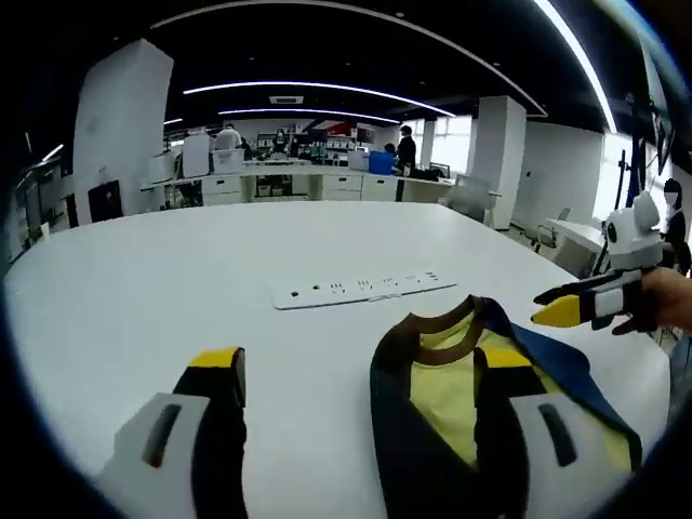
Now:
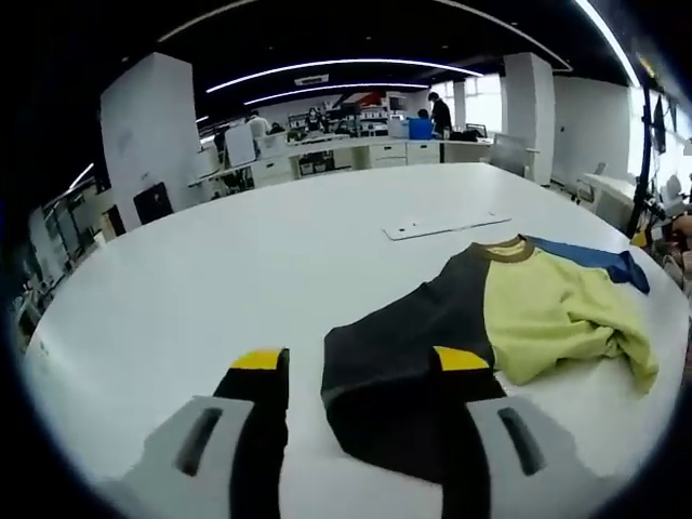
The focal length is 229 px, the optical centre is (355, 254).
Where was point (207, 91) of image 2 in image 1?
[183, 92]
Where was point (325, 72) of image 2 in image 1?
[301, 94]
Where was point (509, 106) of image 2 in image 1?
[477, 148]
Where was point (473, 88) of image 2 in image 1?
[443, 128]
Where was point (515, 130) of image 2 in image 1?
[479, 172]
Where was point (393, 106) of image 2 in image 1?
[359, 138]
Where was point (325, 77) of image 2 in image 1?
[300, 99]
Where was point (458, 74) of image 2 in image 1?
[431, 112]
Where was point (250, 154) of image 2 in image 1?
[204, 167]
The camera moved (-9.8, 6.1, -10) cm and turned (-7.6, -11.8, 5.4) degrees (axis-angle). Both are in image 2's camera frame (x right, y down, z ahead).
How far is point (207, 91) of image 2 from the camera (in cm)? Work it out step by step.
Match in image 1: (183, 92)
Lens distortion: too large to triangulate
Depth by eye ≈ 307.3 cm
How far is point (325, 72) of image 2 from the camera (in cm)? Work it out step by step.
Match in image 1: (301, 94)
Lens distortion: too large to triangulate
Depth by eye ≈ 457.1 cm
